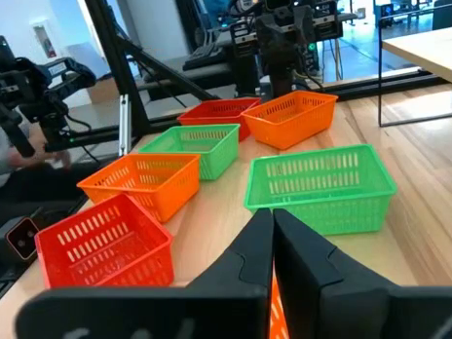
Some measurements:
To protect a centred gripper from the green basket @ column 330, row 184, on which side should a bumper pad go, left or right? Right.
Between saying the green basket @ column 330, row 184 is on the photo's right and saying it is on the photo's left, which is accurate, the first or the second? The first.
